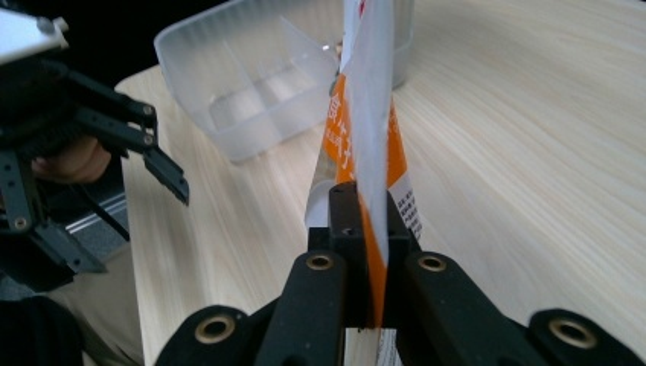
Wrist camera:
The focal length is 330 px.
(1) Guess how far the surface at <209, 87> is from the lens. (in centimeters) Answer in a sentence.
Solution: That's 39.5 cm.
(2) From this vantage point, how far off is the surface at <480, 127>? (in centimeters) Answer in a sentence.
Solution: I'd say 30.5 cm.
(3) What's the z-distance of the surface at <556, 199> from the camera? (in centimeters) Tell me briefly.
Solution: About 24.7 cm.
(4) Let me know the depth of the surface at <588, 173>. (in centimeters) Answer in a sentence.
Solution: It's about 25.5 cm away.
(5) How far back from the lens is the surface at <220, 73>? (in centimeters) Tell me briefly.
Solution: Looks like 39.2 cm.
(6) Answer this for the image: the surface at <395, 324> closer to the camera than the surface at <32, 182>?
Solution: Yes.
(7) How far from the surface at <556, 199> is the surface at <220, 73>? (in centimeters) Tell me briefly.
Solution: Somewhere around 36.0 cm.
